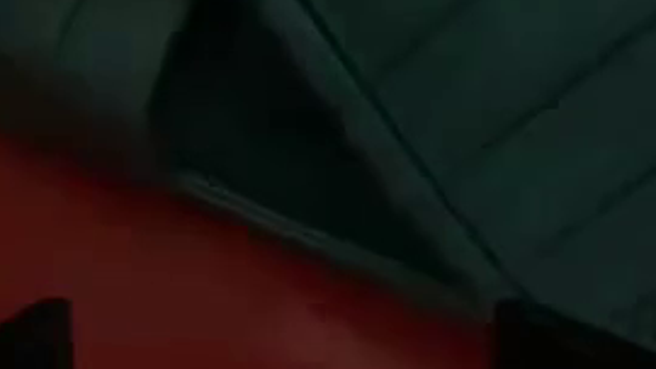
<question>the red floor located at 280,331 further than 11 inches from cam</question>
<answer>nope</answer>
<question>the spot at pixel 66,341 further than 2 inches from cam</question>
<answer>yep</answer>
<question>the spot at pixel 93,173 further than 10 inches from cam</question>
<answer>nope</answer>
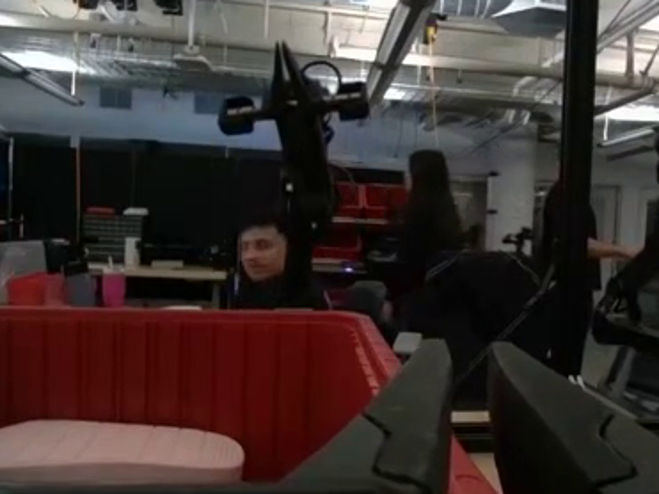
<question>the pink slide located at 84,452 further than 9 inches from cam</question>
<answer>yep</answer>
<question>the spot at pixel 480,64 further than 100 inches from cam</question>
<answer>yep</answer>
<question>the spot at pixel 244,132 further than 60 inches from cam</question>
<answer>nope</answer>
